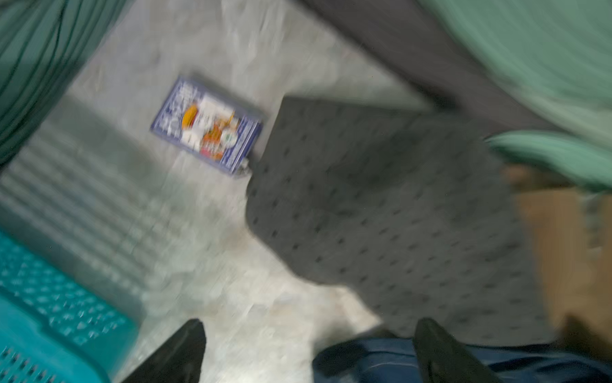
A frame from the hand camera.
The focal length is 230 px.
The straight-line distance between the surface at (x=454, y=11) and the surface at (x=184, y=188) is 12 inches.
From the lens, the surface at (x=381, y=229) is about 8 inches away.
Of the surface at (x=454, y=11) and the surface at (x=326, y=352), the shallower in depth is the surface at (x=454, y=11).
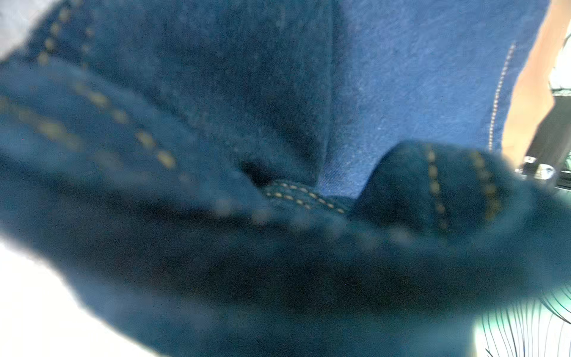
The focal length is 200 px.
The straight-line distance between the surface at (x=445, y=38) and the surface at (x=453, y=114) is 2 inches.
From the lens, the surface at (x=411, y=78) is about 4 inches away.
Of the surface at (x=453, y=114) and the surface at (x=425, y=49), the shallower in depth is the surface at (x=425, y=49).
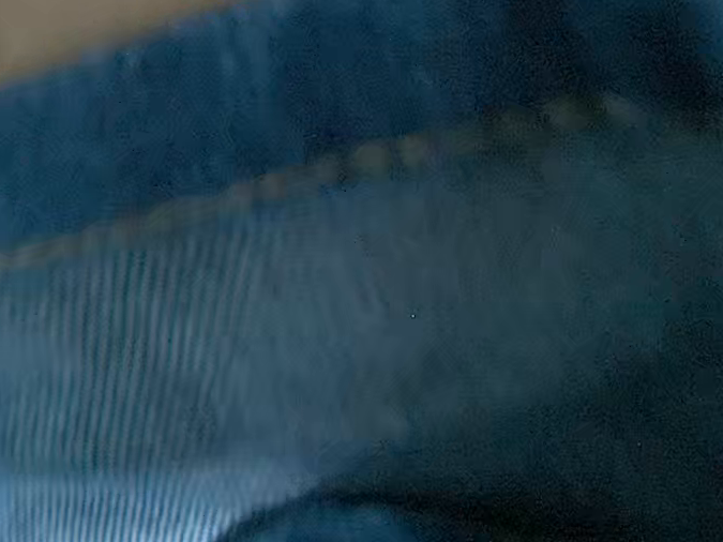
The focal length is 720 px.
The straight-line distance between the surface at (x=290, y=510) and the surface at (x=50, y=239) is 2 inches.
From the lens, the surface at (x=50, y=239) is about 4 inches away.
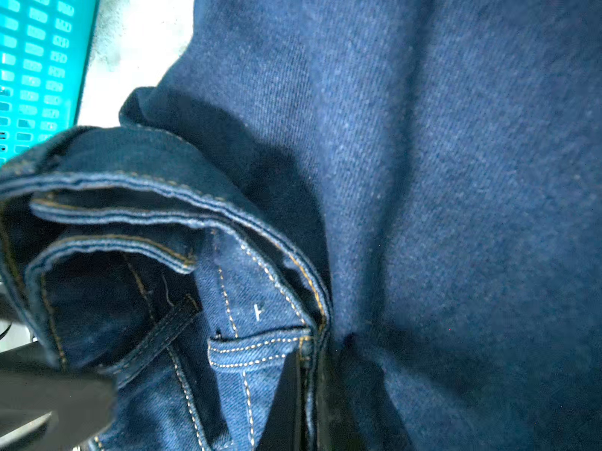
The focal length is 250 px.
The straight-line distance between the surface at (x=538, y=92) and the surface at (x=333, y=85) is 2 inches.
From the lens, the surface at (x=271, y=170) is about 4 inches away.
